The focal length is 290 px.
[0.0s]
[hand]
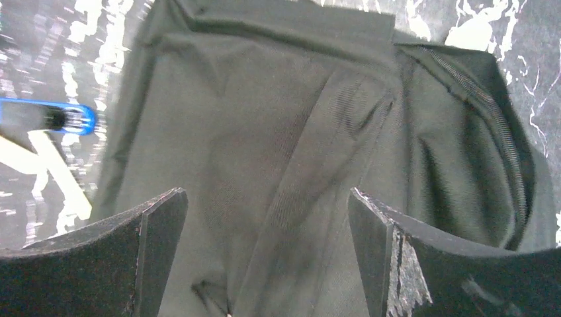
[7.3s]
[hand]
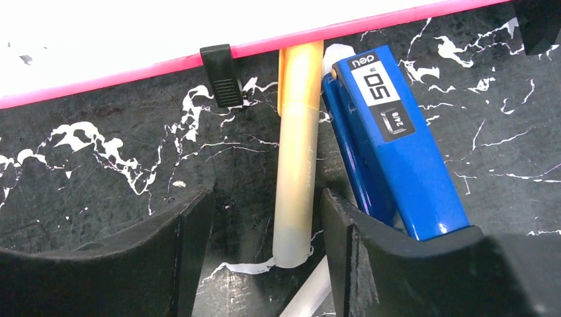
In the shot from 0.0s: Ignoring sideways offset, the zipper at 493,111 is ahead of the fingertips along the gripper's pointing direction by 9.1 cm.
